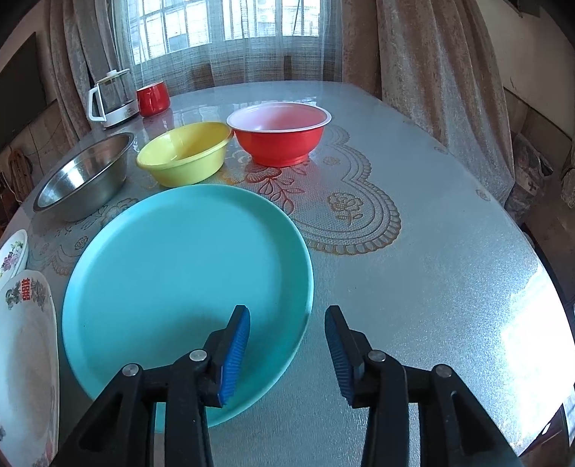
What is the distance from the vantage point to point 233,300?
5.67 inches

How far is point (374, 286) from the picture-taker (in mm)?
152

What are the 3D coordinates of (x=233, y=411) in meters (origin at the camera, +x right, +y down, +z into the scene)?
(-0.027, 0.087, 0.087)

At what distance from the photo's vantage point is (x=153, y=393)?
57 millimetres

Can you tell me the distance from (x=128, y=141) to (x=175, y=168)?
13.1 centimetres

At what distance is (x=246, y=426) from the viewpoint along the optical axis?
9.1 centimetres

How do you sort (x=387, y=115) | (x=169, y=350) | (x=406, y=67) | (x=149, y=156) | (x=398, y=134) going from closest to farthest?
(x=169, y=350), (x=149, y=156), (x=398, y=134), (x=387, y=115), (x=406, y=67)

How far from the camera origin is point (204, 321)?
0.13 meters

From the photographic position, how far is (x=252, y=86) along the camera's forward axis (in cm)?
62.0

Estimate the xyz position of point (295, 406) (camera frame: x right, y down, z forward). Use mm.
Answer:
(5, 92, 100)

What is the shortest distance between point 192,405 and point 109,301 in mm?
141

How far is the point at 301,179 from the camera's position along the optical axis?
0.791 feet

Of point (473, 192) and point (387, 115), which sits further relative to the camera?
point (387, 115)

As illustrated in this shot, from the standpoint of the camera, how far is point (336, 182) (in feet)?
0.78

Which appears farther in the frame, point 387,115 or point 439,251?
point 387,115

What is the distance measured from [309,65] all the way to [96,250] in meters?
1.06

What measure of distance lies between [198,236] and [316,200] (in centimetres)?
11.1

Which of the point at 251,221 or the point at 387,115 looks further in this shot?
the point at 387,115

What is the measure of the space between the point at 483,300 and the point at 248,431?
198 millimetres

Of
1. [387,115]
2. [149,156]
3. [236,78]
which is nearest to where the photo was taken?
[149,156]

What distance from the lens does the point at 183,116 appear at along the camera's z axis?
0.44m

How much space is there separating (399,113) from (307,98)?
221 millimetres

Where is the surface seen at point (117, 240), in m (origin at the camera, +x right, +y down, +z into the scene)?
(-0.159, 0.004, 0.176)
